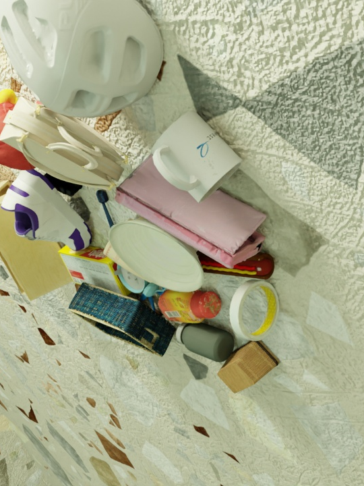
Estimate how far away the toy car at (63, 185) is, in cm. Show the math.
Edges: (43, 175), (81, 188)
True span ≈ 7.9 cm
Apparent span = √((81 - 43)² + (188 - 175)²) = 40 px
Focal length ≈ 620 px
Depth = focal length · true span / apparent span = 620 · 7.9 / 40 = 122.5 cm
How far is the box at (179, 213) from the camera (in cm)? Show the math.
Edges: (128, 176), (259, 249)
True span ≈ 22.5 cm
Apparent span = √((259 - 128)² + (249 - 176)²) = 150 px
Depth = focal length · true span / apparent span = 620 · 22.5 / 150 = 93.0 cm
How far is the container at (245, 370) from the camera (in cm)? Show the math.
Edges: (224, 384), (268, 348)
True span ≈ 10.2 cm
Apparent span = √((268 - 224)² + (384 - 348)²) = 57 px
Depth = focal length · true span / apparent span = 620 · 10.2 / 57 = 110.9 cm
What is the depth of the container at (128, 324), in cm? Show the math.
Edges: (74, 295), (173, 337)
True span ≈ 22.5 cm
Apparent span = √((173 - 74)² + (337 - 295)²) = 108 px
Depth = focal length · true span / apparent span = 620 · 22.5 / 108 = 129.2 cm
